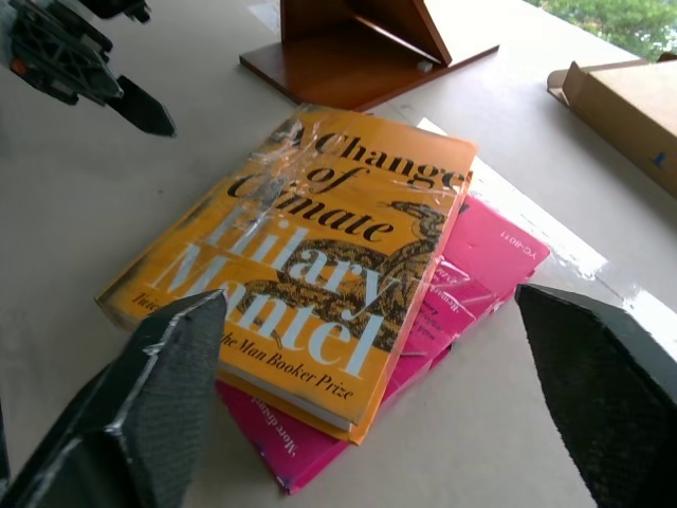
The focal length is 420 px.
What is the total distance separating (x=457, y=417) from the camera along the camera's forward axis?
0.747ft

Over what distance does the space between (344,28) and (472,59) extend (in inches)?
6.41

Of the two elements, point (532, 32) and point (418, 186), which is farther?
point (532, 32)

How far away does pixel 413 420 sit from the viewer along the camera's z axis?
22.6 centimetres

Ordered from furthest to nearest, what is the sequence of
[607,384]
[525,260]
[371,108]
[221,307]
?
[371,108], [525,260], [221,307], [607,384]

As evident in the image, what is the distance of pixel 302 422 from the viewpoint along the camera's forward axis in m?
0.200

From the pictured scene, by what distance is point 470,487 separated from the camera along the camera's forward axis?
20.6 cm

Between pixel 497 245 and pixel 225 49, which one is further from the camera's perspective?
pixel 225 49

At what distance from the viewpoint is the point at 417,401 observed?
232mm

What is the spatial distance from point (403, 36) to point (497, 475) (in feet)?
1.496

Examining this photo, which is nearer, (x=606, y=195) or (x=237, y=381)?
(x=237, y=381)

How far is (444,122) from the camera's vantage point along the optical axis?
0.410m

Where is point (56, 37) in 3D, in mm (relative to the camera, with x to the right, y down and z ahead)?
(-171, -134, 253)

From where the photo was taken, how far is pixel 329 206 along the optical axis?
25.9 centimetres

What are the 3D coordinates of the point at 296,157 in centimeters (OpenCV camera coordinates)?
(-2.5, -6.8, 29.3)

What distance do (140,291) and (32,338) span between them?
9.8cm

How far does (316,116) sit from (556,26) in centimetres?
46.8

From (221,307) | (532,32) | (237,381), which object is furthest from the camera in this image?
(532,32)

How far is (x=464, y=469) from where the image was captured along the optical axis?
0.692 ft

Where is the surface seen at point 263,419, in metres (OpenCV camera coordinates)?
(-0.033, 0.081, 0.201)

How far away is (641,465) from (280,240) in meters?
0.200

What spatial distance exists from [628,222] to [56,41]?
43.0 centimetres

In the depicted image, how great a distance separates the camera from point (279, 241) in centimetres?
24.1
